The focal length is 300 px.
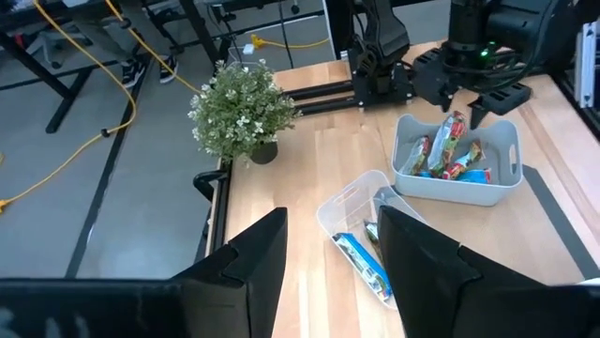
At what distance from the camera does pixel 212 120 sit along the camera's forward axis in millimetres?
528

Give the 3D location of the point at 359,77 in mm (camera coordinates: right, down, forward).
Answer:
(136, -227, 727)

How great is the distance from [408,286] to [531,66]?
1.247 feet

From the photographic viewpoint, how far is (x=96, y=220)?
184.4cm

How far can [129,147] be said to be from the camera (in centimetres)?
216.2

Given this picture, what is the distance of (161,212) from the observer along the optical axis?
1.77 m

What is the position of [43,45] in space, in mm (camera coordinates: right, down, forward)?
(-2801, -1367, 3246)

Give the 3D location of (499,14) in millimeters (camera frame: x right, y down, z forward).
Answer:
(232, -186, 355)

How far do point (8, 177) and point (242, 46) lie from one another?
2.05m

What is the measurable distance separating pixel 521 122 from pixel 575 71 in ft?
0.60

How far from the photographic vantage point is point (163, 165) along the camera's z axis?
1.99 meters

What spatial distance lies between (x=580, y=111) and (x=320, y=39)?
6.934 ft

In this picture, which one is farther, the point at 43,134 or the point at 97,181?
the point at 43,134

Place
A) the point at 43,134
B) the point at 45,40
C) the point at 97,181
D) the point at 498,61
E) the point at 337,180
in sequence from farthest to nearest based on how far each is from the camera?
the point at 45,40, the point at 43,134, the point at 97,181, the point at 337,180, the point at 498,61

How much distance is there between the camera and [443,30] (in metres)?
2.09

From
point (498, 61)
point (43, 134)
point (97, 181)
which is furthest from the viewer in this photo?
point (43, 134)

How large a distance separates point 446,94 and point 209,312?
45.7 cm

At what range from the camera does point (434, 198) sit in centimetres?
55.0

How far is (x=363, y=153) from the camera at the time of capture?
644mm

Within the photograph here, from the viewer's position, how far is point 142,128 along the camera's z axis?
7.411ft

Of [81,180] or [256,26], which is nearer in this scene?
[81,180]

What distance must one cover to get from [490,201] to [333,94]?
42.1 cm

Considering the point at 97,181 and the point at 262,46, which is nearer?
the point at 97,181
